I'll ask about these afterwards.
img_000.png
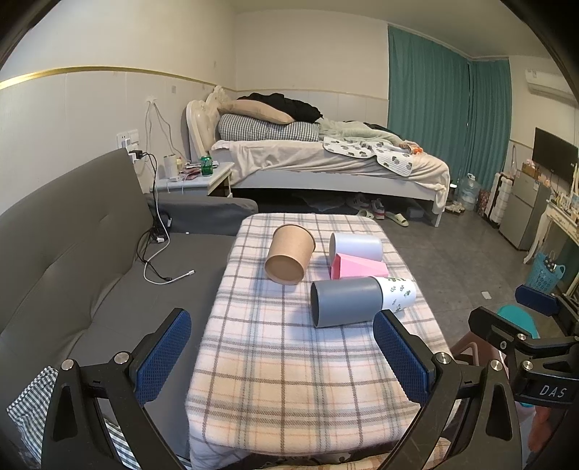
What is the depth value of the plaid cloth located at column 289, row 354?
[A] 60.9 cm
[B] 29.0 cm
[B] 29.0 cm
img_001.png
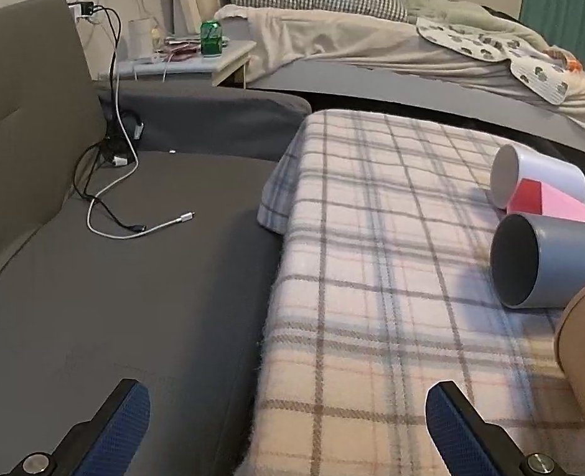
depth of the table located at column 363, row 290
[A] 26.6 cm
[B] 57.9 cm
[A] 26.6 cm
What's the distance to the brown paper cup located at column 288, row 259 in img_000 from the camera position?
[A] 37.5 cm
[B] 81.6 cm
[A] 37.5 cm
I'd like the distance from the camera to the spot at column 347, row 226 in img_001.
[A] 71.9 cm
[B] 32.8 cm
[B] 32.8 cm
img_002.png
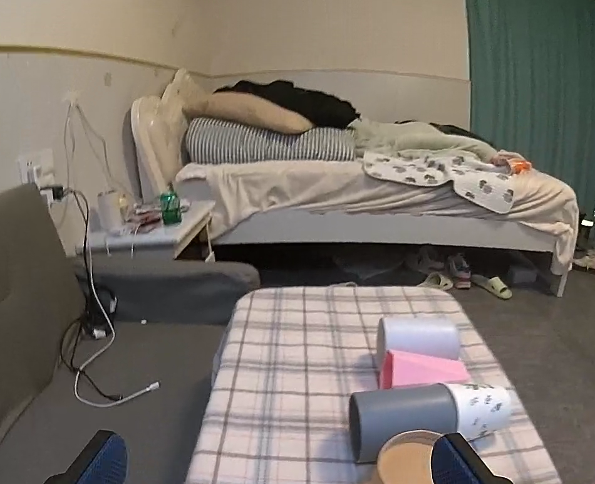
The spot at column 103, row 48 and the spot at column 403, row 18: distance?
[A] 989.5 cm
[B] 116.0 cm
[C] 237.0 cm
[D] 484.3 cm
[C] 237.0 cm
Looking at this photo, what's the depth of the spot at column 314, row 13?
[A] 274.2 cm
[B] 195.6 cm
[A] 274.2 cm
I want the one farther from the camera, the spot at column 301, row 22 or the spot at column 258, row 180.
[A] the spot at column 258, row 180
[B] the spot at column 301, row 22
[B] the spot at column 301, row 22
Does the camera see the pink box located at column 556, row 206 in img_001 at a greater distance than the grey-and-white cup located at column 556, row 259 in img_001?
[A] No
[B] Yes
[B] Yes
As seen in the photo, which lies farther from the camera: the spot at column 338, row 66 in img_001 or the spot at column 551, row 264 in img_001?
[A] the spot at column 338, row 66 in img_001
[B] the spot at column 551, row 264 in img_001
[A] the spot at column 338, row 66 in img_001
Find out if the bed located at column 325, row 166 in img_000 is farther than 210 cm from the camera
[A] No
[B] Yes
[A] No
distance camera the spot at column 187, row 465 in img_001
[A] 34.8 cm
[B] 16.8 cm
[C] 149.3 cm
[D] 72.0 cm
[A] 34.8 cm
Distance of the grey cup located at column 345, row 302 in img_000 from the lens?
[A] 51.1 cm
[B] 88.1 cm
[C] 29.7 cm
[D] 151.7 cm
[C] 29.7 cm
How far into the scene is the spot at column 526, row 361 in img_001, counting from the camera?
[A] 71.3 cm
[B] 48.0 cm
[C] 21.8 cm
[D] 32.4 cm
[C] 21.8 cm
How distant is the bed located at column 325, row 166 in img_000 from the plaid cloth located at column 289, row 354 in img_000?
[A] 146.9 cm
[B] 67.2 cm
[A] 146.9 cm
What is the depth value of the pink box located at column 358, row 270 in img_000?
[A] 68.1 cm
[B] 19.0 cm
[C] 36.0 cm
[C] 36.0 cm
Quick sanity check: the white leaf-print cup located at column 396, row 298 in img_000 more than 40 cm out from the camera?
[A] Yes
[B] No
[B] No
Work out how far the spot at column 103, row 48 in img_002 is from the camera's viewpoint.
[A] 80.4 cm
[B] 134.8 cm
[B] 134.8 cm
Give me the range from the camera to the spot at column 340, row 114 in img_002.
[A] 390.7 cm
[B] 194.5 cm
[B] 194.5 cm
